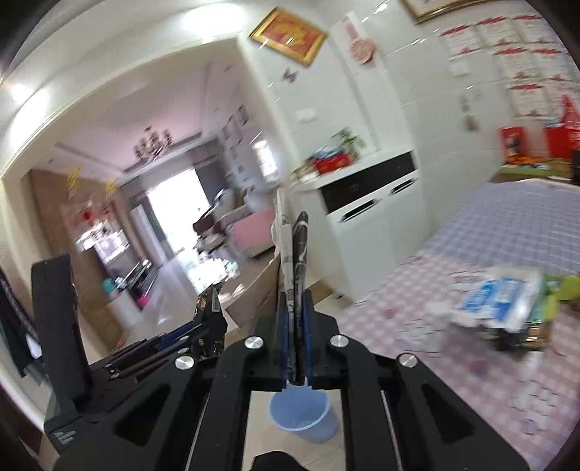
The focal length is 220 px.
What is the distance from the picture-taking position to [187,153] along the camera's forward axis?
15.722 ft

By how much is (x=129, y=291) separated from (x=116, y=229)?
71.67 inches

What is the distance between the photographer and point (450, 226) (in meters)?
0.491

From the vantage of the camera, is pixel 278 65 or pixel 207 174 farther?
pixel 207 174

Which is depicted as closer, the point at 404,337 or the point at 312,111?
the point at 404,337

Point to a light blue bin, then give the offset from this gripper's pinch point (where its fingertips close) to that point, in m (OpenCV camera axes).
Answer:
[301,413], offset (0.041, 0.719, 0.647)

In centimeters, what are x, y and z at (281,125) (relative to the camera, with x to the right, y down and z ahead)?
(-6.9, -75.0, 129.3)

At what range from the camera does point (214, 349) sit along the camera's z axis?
174 millimetres

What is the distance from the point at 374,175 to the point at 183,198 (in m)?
4.778

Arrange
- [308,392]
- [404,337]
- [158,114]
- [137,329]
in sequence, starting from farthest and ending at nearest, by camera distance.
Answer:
1. [158,114]
2. [137,329]
3. [308,392]
4. [404,337]

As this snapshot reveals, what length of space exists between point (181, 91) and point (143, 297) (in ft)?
10.494

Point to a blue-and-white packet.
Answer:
(500, 304)

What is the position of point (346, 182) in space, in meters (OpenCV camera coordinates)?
(0.296, -0.328, 1.157)

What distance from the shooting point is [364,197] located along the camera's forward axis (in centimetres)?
122.4

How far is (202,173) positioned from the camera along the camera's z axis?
4.912 m

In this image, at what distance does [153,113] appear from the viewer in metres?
2.540

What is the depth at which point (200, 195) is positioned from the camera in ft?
16.370

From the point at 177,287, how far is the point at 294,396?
2.930m

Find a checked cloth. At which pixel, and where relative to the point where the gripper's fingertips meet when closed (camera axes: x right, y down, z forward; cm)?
(471, 235), offset (43.7, -5.3, 28.5)

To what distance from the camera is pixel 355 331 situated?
334 millimetres
